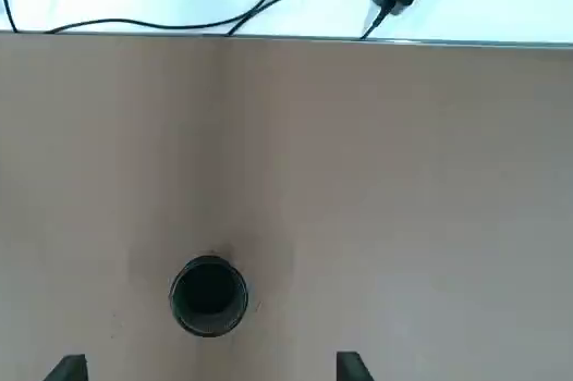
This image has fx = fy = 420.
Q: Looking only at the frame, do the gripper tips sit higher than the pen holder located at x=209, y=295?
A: nope
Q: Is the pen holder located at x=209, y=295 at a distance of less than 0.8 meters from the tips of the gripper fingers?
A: yep
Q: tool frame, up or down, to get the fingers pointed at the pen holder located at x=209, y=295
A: down
